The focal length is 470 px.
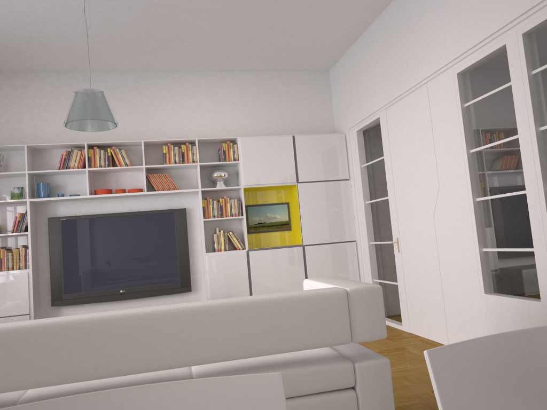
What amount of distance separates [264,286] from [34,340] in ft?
13.7

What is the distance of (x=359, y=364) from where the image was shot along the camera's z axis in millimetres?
2247

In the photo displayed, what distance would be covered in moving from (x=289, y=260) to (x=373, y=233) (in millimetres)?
1119

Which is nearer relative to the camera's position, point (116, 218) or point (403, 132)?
point (403, 132)

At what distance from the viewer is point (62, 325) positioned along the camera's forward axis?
1985mm

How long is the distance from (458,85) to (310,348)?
2788mm

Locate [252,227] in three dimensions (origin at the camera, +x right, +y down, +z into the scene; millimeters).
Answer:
(-283, 438, 6358)

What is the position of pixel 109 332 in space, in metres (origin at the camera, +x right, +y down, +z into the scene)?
(-0.70, 0.59, 2.02)

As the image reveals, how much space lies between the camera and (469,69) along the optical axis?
390 cm

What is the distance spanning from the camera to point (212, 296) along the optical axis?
5.86 m

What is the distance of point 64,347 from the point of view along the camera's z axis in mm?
1977

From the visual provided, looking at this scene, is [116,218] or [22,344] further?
[116,218]

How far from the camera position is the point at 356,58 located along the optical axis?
5977mm

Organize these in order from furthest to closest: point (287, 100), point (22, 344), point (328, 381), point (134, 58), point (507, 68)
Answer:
point (287, 100)
point (134, 58)
point (507, 68)
point (328, 381)
point (22, 344)

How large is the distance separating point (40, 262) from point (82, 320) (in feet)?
14.0

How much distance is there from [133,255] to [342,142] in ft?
10.2

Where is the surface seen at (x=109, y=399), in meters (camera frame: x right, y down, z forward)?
(-0.23, 0.28, 0.66)

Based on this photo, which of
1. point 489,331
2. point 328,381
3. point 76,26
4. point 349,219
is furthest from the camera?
point 349,219

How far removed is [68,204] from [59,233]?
1.26ft

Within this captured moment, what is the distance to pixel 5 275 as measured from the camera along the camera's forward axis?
5397mm

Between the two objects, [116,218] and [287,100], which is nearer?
[116,218]

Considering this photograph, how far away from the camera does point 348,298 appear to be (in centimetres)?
228

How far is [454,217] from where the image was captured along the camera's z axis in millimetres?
4151
